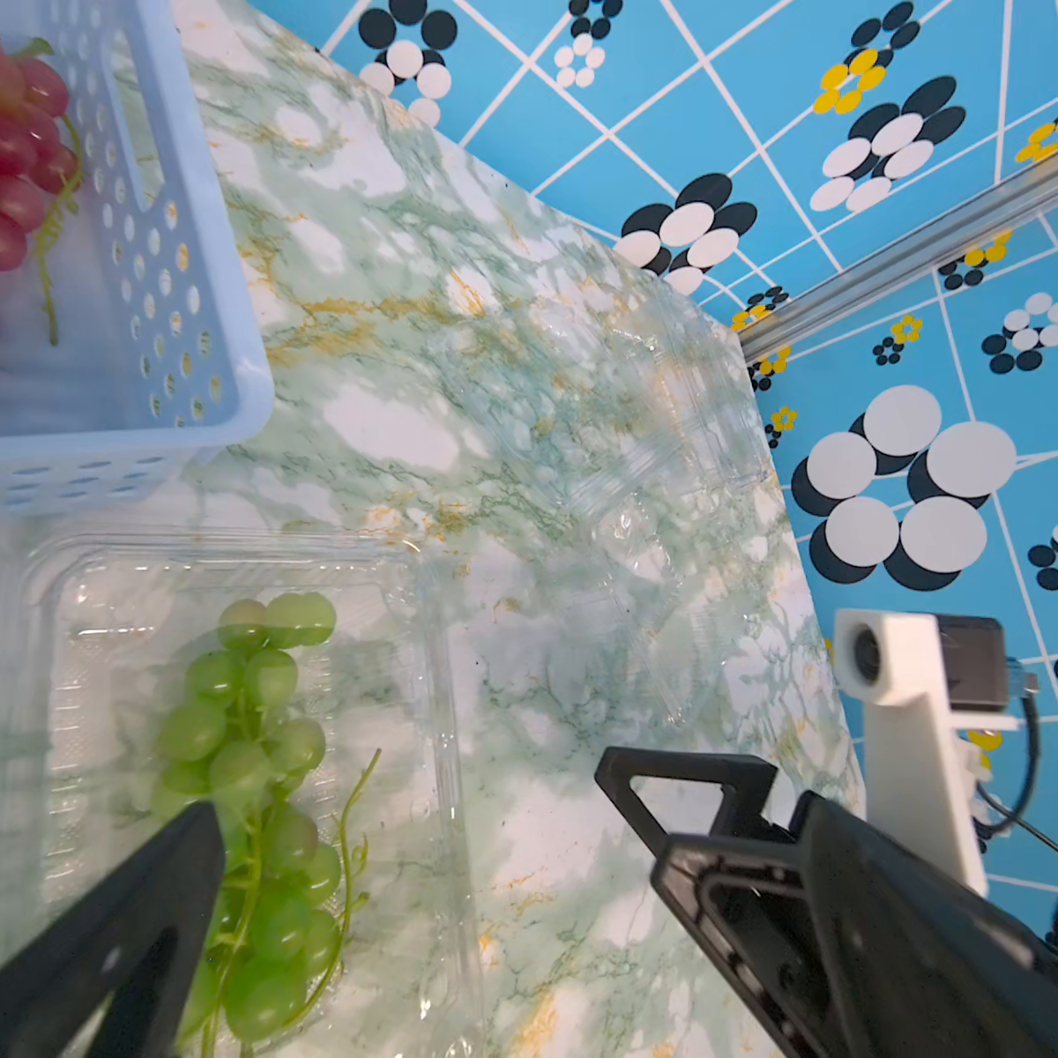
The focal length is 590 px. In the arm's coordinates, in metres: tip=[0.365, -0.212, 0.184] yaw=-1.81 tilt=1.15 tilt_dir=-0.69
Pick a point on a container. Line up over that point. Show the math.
Container: at (122, 597)
Where the gripper would land: (158, 840)
Gap right in the image: about -0.031 m
Gap up in the image: about 0.074 m
Image right, in the arm's axes = (cos(yaw), sin(yaw)) = (cos(-1.81), sin(-1.81)) = (-0.237, -0.972)
Image up, in the arm's axes = (-sin(yaw), cos(yaw)) = (0.972, -0.237)
Move = gap right * image right + gap up * image up = -0.031 * (-0.237, -0.972) + 0.074 * (0.972, -0.237) = (0.079, 0.013) m
Target = tip + move = (0.365, -0.212) + (0.079, 0.013) = (0.444, -0.199) m
Distance to move = sqrt(0.079^2 + 0.013^2) = 0.080 m
Lined up to begin with (within 0.02 m)? 0.080 >= 0.02, so no
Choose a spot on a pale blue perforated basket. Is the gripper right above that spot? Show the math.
Pale blue perforated basket: at (152, 284)
Where the gripper would land: (158, 840)
Gap right in the image: about -0.060 m
Gap up in the image: about 0.165 m
Image right, in the arm's axes = (cos(yaw), sin(yaw)) = (cos(-1.81), sin(-1.81)) = (-0.237, -0.972)
Image up, in the arm's axes = (-sin(yaw), cos(yaw)) = (0.972, -0.237)
Move = gap right * image right + gap up * image up = -0.060 * (-0.237, -0.972) + 0.165 * (0.972, -0.237) = (0.175, 0.019) m
Target = tip + move = (0.365, -0.212) + (0.175, 0.019) = (0.540, -0.193) m
Distance to move = sqrt(0.175^2 + 0.019^2) = 0.176 m
Lined up (within 0.02 m)? 0.176 >= 0.02, so no
